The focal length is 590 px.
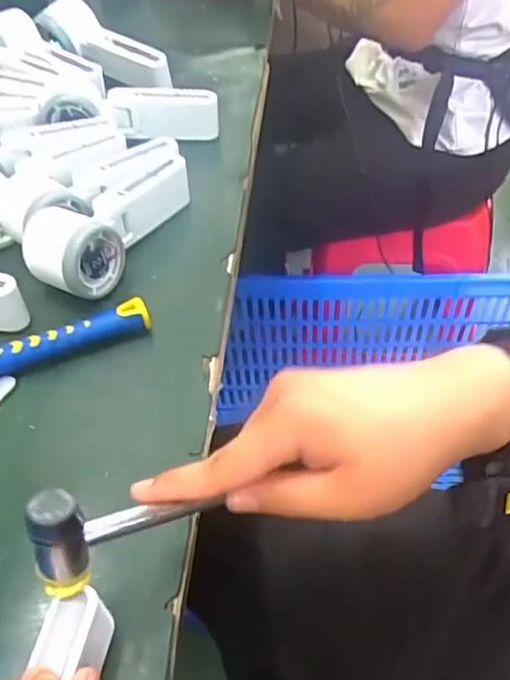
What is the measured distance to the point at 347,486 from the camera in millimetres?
278

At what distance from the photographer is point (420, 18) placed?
73.5 cm

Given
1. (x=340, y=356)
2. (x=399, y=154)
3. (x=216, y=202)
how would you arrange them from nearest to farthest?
(x=216, y=202) < (x=399, y=154) < (x=340, y=356)

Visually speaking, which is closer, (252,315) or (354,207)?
(354,207)

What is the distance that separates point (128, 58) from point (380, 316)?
0.610 metres

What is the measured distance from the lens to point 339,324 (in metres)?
1.125

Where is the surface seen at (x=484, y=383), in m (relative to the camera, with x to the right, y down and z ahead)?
(0.119, 0.023, 0.299)

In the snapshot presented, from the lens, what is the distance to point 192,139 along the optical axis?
0.653 metres

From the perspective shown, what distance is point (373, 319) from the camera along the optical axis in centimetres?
113.9

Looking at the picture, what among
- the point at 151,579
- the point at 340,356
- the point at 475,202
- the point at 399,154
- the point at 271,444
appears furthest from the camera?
the point at 340,356

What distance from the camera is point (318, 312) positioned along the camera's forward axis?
1.103 meters

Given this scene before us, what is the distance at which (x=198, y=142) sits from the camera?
653 mm

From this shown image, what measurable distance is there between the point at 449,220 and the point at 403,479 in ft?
2.666

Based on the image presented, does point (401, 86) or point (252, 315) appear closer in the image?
point (401, 86)

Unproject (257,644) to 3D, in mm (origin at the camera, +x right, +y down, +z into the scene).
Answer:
(2, 302, 546)

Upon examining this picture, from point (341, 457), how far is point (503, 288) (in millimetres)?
823

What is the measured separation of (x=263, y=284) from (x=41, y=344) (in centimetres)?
58.9

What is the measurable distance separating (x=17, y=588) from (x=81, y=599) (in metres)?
0.064

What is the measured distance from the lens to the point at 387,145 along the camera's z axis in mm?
889

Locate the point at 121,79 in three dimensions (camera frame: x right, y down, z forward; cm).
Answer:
(-14.5, -28.1, 74.1)

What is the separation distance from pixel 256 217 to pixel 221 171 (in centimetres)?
31.6

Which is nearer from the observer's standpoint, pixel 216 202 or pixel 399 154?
pixel 216 202

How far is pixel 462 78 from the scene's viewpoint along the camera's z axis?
0.874 metres
